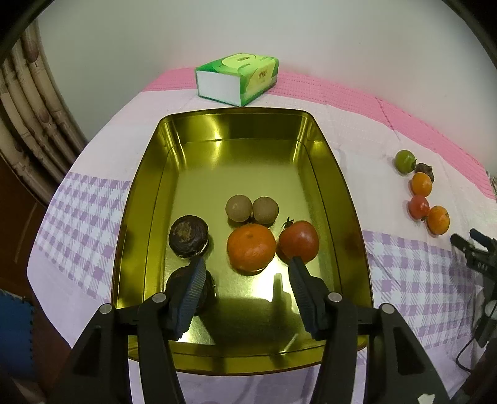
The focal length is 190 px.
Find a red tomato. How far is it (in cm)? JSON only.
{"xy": [299, 241], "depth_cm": 14.6}
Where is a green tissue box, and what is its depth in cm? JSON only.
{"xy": [238, 79], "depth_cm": 23.7}
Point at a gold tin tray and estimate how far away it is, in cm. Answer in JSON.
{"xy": [339, 186], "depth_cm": 15.1}
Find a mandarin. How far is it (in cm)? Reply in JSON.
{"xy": [251, 247], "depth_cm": 13.7}
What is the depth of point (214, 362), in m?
0.11
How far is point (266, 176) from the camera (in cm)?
20.5
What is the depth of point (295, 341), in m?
0.13
